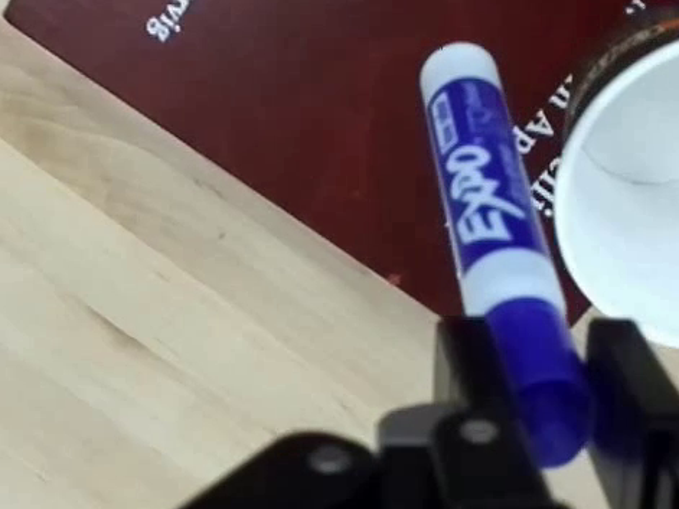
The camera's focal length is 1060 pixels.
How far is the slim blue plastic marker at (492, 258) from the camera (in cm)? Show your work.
Real size: about 1.6 cm
Edge pixels: (458, 268), (545, 243)
Size in the image = sqrt((545 - 458)^2 + (268 - 243)^2) = 91 px
Depth = focal length * real size / size in the image = 1060 * 1.6 / 91 = 18.6 cm
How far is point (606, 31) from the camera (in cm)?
36.7
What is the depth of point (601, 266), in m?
0.312
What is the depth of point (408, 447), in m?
0.133
